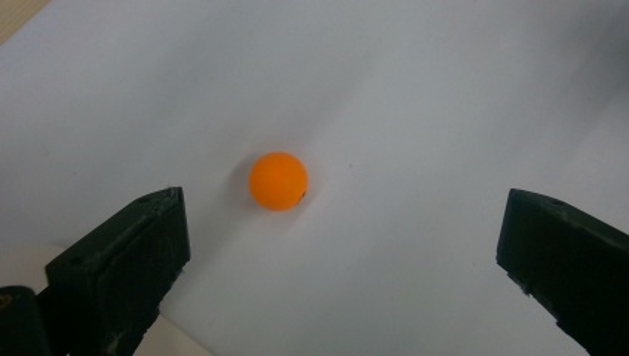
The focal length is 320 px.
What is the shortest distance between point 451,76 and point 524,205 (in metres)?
0.231

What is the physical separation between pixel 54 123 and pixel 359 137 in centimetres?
22.9

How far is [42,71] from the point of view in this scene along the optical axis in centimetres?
23.7

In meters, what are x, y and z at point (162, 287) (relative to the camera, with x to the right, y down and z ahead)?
(-0.035, 0.025, 0.074)

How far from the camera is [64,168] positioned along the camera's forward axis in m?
0.231

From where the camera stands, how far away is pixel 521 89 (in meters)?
0.284

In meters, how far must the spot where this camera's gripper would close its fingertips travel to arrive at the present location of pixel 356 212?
0.143

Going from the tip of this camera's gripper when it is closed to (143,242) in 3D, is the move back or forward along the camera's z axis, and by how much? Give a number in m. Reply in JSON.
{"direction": "back", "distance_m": 0.048}

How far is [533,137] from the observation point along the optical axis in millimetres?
280

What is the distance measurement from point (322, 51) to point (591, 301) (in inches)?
9.67

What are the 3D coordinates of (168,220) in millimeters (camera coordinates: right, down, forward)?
(-34, 10, 75)

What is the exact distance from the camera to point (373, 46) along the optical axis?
27.2 cm

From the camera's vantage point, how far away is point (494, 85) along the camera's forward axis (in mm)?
282

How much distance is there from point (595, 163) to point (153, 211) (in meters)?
0.356

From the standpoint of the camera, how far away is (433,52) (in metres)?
0.279

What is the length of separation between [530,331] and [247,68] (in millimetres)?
311

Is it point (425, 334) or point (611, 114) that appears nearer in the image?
point (425, 334)

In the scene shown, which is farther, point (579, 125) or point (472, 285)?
point (579, 125)

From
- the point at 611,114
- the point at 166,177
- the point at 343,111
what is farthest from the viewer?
the point at 611,114

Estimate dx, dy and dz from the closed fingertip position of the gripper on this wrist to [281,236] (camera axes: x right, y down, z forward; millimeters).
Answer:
(-35, 37, 130)

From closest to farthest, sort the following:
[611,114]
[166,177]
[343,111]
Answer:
[166,177] < [343,111] < [611,114]

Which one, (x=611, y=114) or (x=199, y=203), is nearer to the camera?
(x=199, y=203)

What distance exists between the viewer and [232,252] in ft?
0.780

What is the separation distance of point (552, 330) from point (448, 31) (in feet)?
0.870

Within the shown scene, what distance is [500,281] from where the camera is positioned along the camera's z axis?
0.851 ft

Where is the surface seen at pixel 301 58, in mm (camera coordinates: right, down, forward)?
(-11, -98, 263)

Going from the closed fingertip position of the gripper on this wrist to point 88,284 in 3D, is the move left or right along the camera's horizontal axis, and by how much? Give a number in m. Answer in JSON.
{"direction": "left", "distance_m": 0.047}
